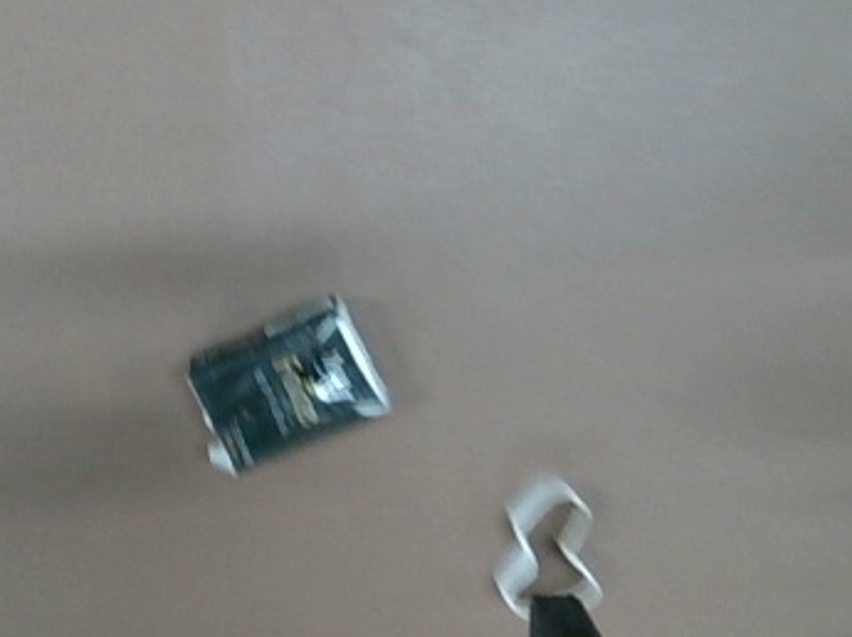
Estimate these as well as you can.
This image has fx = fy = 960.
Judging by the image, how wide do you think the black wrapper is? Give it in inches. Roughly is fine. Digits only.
2
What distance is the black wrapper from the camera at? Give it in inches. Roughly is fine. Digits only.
16
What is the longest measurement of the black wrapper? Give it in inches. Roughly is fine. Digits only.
3
